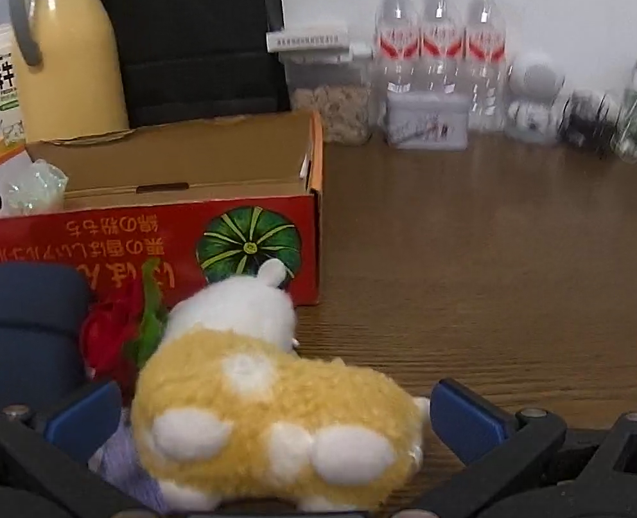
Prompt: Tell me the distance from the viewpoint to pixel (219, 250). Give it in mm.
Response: 259 millimetres

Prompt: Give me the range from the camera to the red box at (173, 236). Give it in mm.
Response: 254 millimetres

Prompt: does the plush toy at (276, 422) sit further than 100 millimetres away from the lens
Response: yes

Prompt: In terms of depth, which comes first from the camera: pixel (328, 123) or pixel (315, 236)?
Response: pixel (315, 236)

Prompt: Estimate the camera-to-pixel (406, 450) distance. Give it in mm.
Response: 140 millimetres

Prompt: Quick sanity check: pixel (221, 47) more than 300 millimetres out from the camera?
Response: yes

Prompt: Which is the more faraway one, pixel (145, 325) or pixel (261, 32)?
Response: pixel (261, 32)

